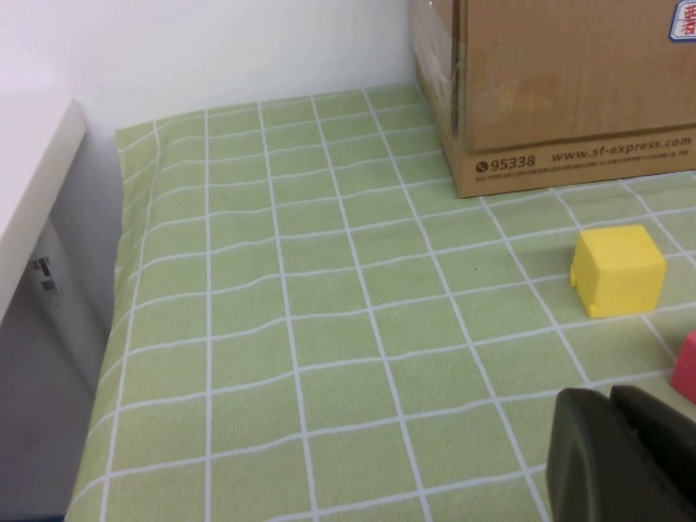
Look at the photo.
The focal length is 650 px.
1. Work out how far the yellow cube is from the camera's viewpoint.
The depth at the yellow cube is 33.9 centimeters.
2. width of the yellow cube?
The real-world width of the yellow cube is close to 5.1 centimeters.
